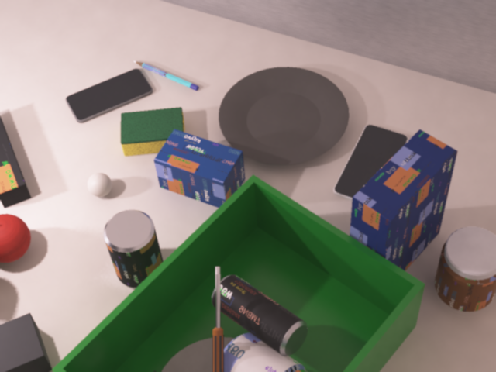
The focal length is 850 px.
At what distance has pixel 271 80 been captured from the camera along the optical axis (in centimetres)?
151.8

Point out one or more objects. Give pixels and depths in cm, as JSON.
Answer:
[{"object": "plate", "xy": [284, 115], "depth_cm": 147.7}, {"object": "can", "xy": [132, 246], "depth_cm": 120.2}]

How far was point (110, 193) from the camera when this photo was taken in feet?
4.595

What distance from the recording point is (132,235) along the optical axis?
3.981 feet

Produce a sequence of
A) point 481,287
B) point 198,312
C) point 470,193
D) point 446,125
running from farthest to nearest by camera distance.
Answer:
1. point 446,125
2. point 470,193
3. point 198,312
4. point 481,287

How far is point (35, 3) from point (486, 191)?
95.4cm

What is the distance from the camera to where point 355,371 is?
106.8cm

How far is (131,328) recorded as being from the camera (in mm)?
1177

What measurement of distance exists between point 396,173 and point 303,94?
0.406 meters

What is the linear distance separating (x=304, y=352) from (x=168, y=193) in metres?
0.361

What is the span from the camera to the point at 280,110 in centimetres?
148.5

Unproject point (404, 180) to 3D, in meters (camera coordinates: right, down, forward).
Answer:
(0.208, -0.007, 1.130)

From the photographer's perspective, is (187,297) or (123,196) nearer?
(187,297)

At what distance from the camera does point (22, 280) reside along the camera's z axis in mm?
1308

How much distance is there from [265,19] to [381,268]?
629 millimetres

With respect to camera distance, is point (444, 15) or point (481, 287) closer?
point (481, 287)

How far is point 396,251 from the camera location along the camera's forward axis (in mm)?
1186

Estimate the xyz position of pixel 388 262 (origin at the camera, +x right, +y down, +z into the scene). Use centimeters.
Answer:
(19.1, 10.4, 115.2)
